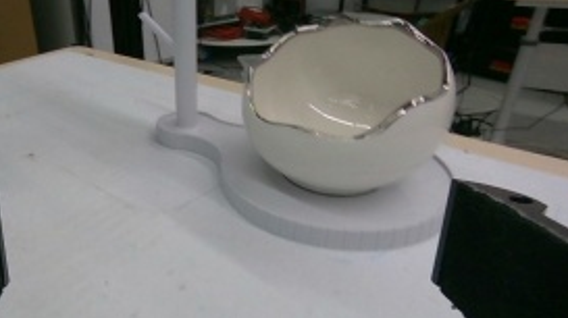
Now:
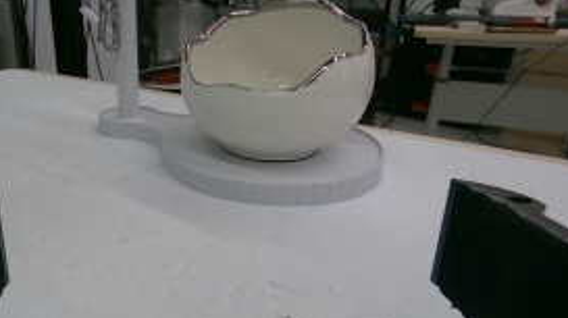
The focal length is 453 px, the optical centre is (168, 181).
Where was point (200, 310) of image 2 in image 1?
out of view
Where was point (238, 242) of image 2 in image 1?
[295, 295]
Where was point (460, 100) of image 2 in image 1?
[551, 68]
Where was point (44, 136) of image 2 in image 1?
[103, 144]
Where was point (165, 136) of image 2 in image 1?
[223, 155]
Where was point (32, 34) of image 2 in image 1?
out of view
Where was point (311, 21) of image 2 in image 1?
[385, 44]
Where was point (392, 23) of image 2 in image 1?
out of view
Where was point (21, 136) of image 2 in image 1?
[81, 144]
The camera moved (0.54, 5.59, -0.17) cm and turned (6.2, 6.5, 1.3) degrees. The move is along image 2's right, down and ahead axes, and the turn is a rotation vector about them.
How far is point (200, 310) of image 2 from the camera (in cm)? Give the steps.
Same point in image 1: out of view, so can't triangulate
Depth ≈ 20.1 cm
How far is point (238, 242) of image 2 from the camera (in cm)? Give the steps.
Same point in image 1: (295, 295)
Lens distortion: small
Without the rotation = (295, 295) rotated by (-6.2, -6.5, -1.3) degrees = (247, 343)
Parallax in y = 343 - 242 = 101 px
Pixels from centre = 343 - 181 = 162 px
Depth = (focal length · move down - pixels from centre · move ahead) / parallax = (453 · 5.59 - 162 · (-0.17)) / 101 = (2532.27 - (-27.54)) / 101 = 2559.81 / 101 = 25.3 cm
